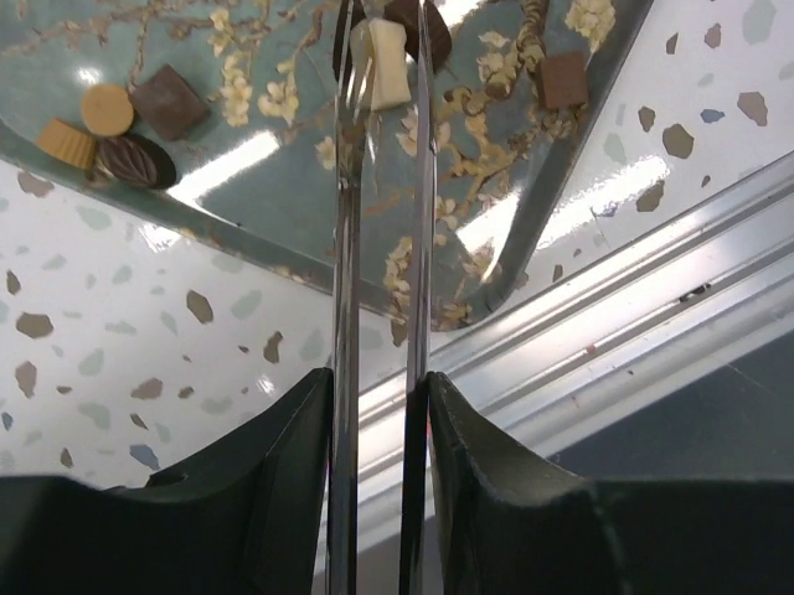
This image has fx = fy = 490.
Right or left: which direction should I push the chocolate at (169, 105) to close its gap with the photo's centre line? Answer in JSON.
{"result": "right"}
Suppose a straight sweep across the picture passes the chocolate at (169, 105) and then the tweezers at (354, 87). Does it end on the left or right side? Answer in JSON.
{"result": "right"}
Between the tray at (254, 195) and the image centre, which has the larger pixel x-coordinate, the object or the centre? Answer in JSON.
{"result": "the centre"}
